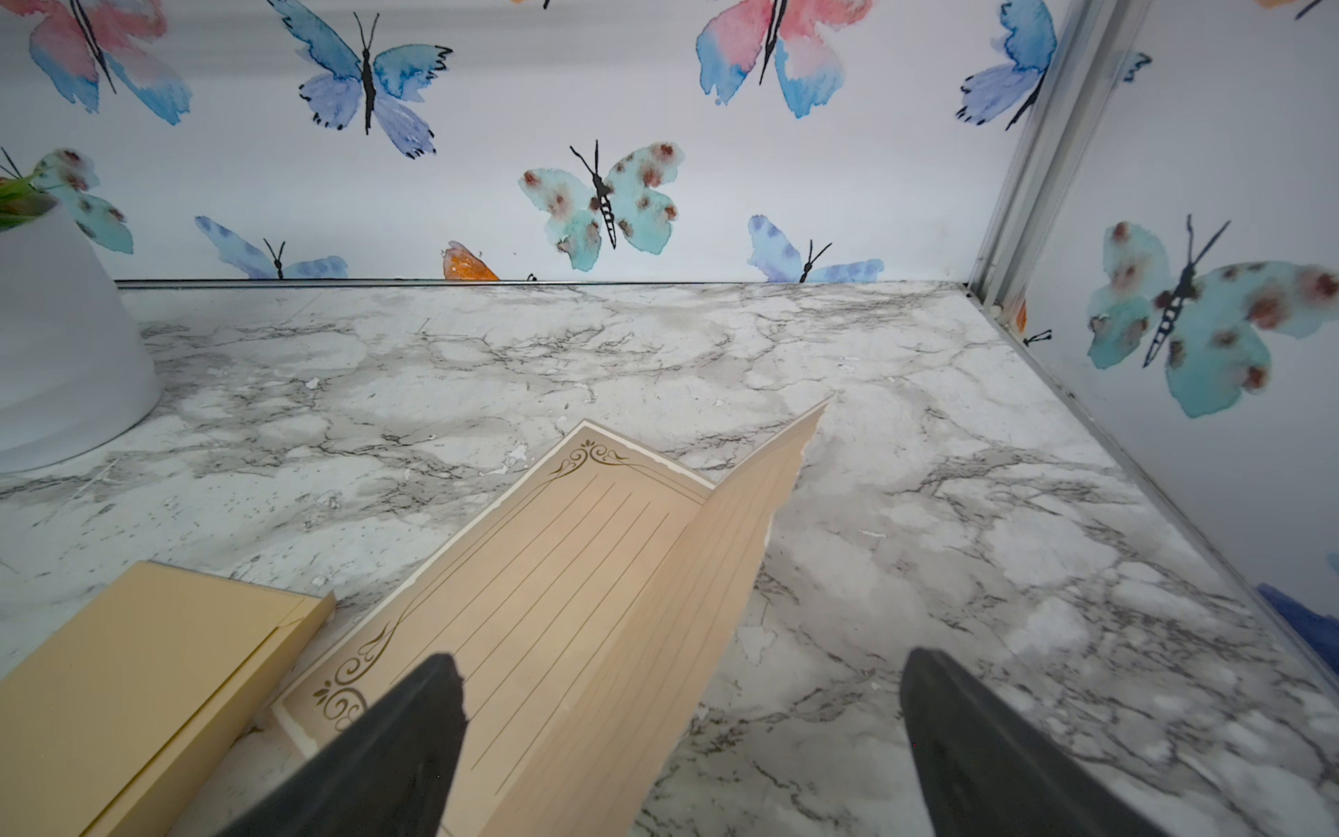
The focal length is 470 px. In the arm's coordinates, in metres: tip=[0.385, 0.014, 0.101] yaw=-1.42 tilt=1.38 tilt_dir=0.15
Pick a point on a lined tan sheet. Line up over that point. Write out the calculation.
Lined tan sheet: pixel (583, 597)
Spot straight below the gripper: (676, 825)
Error right in the picture ≈ -0.042 m
Error up in the picture ≈ 0.076 m
Picture right, in the arm's axes = (cos(yaw), sin(yaw)) = (cos(-1.42), sin(-1.42)) = (0.150, -0.989)
Picture up, in the arm's axes = (-sin(yaw), cos(yaw)) = (0.989, 0.150)
Move = error right · picture right + error up · picture up = -0.042 · (0.150, -0.989) + 0.076 · (0.989, 0.150) = (0.069, 0.053) m
Goal = tip + move = (0.385, 0.014) + (0.069, 0.053) = (0.454, 0.067) m
Distance to move = √(0.069² + 0.053²) = 0.087 m
Lined up before the move (within 0.02 m)? 0.087 ≥ 0.02, so no
